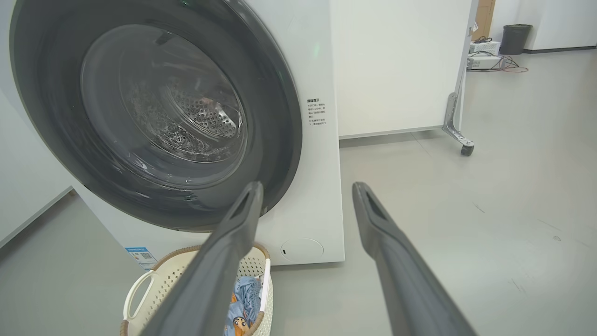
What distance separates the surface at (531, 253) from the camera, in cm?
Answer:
55.3 cm.
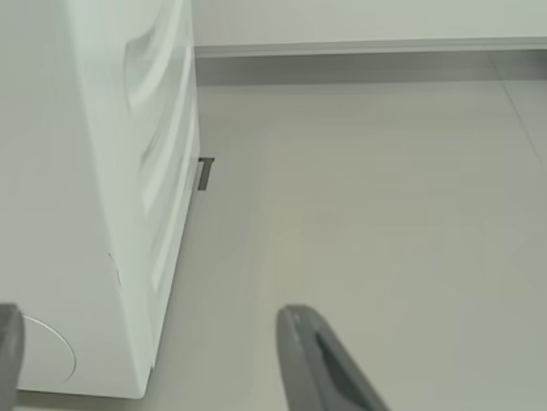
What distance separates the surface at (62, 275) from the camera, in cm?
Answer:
45.3 cm.
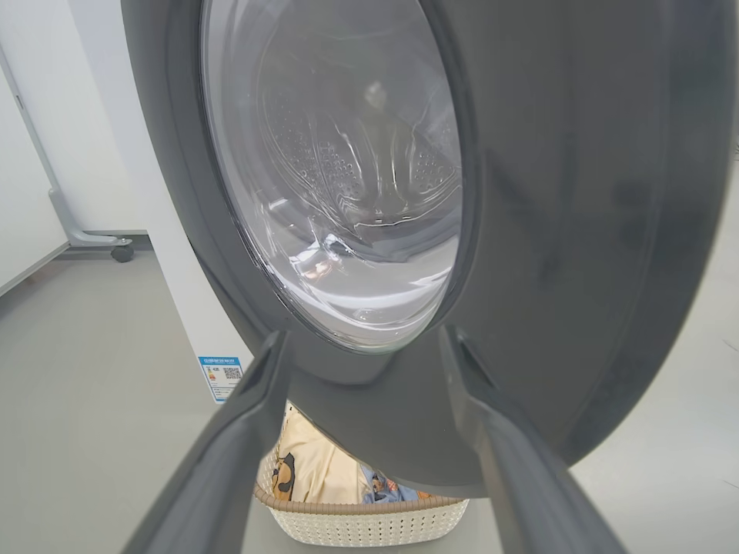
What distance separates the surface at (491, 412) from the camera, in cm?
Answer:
7.9 cm.
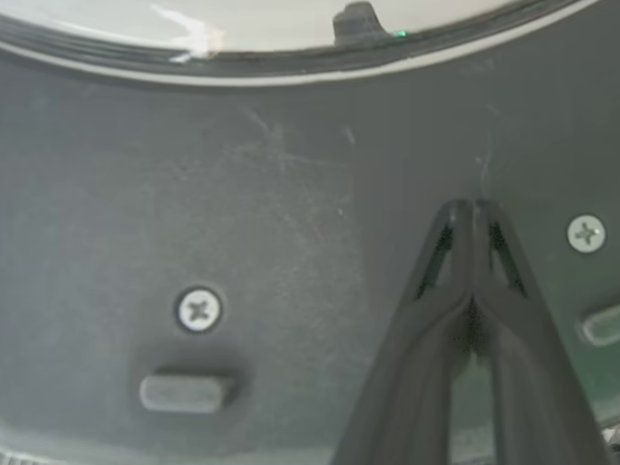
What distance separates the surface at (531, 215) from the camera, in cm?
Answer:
13.4 cm.
